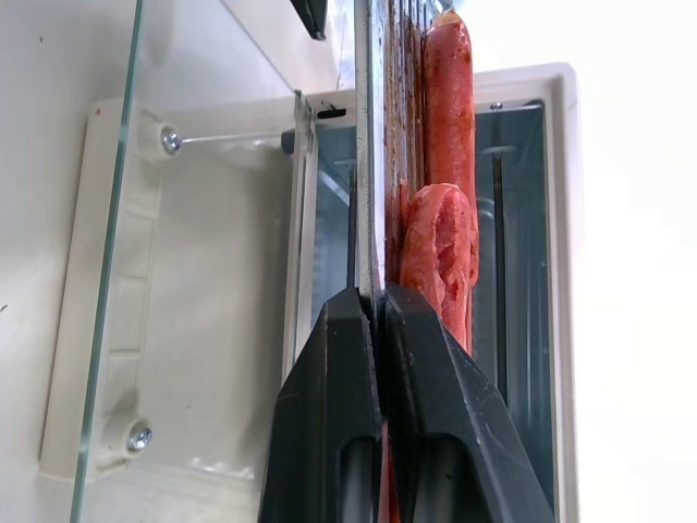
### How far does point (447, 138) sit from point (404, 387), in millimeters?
The estimated distance from point (447, 138) to point (404, 387) is 104 millimeters.

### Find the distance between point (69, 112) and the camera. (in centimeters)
The camera sees point (69, 112) at a depth of 17.1 centimeters.

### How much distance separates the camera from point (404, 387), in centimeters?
The camera is separated from point (404, 387) by 6.4 centimeters.

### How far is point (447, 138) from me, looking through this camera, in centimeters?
Relative to the camera, point (447, 138) sits at a depth of 14.4 centimeters.

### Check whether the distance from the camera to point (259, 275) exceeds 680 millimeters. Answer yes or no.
no

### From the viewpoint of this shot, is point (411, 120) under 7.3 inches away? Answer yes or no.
yes

